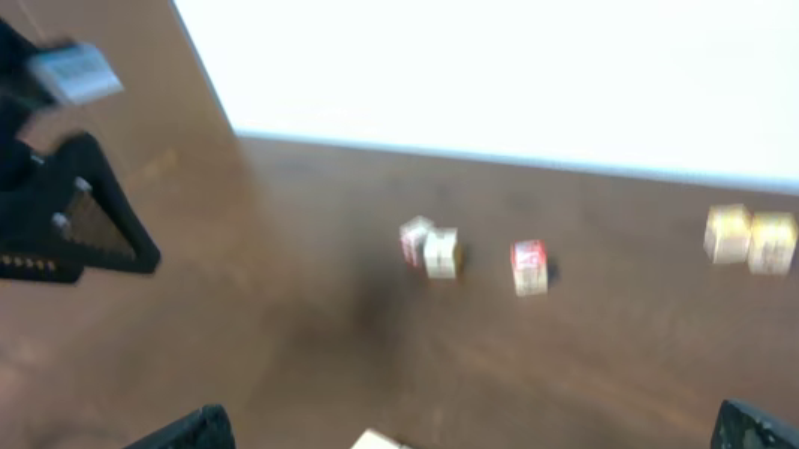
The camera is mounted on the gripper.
Q: Relative to my fingertips, how far to the side is the whitish block at (727, 222), in cm? Return JSON. Use signs: + is right.
A: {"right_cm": 23.0}
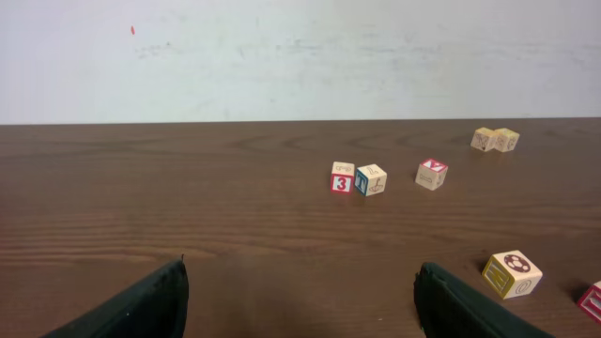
Q: Relative to my fingertips, how far to the side is the football block at (512, 273), in cm? Return JSON. Positive means right.
A: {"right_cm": 19.0}
